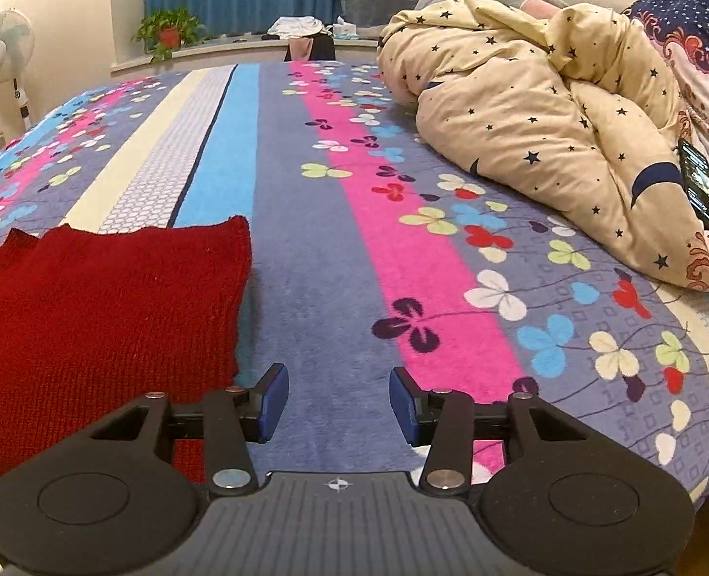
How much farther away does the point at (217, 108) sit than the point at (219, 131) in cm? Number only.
13.7

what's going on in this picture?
a black gripper is held over a bed with a colorful flowered cover, with a red knit item on the left and a bunched-up blanket on the right.

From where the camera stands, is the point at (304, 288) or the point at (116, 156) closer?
point at (304, 288)

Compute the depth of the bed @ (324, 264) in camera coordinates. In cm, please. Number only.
37.3

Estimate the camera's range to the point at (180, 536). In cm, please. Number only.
3.9

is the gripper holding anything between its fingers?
no, it's empty

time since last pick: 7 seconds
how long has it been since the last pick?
7 seconds

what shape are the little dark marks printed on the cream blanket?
most of them are shaped like stars.

